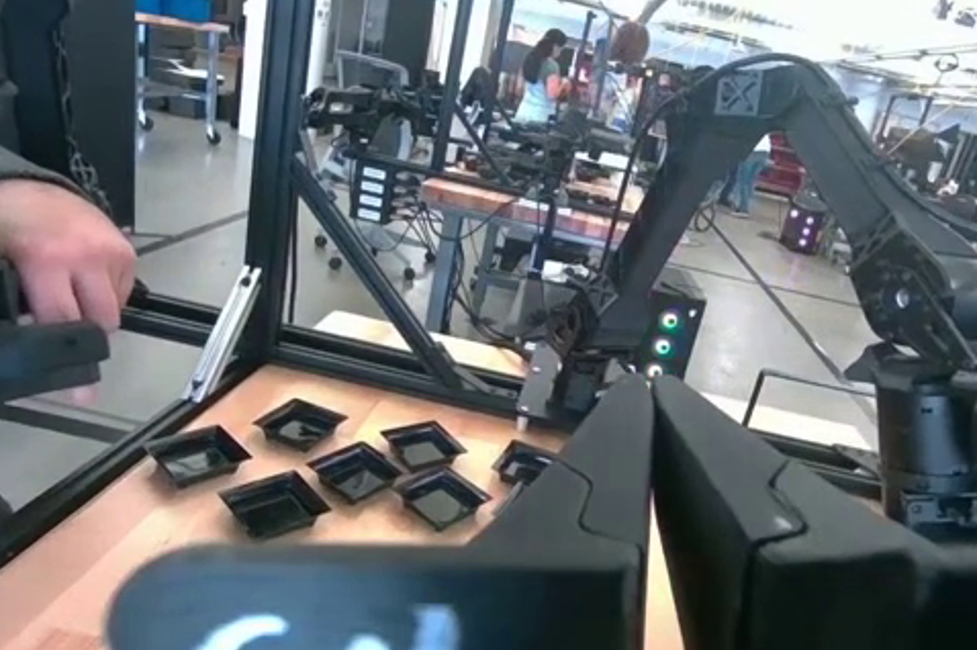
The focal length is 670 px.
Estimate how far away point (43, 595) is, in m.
0.40
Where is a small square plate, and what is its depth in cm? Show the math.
Pixel: (424, 446)
Endpoints: (392, 452), (454, 439)
Size in pixels = sqrt((454 - 392)^2 + (452 - 439)^2) = 63 px
Real size: about 5.8 cm
Depth = focal length * real size / size in pixels = 670 * 5.8 / 63 = 61.7 cm
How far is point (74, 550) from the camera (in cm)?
43.6
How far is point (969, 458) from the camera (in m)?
0.38
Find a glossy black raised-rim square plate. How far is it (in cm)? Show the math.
Pixel: (356, 471)
Endpoints: (325, 486), (387, 458)
Size in pixels = sqrt((387 - 325)^2 + (486 - 458)^2) = 68 px
Real size: about 5.7 cm
Depth = focal length * real size / size in pixels = 670 * 5.7 / 68 = 56.2 cm
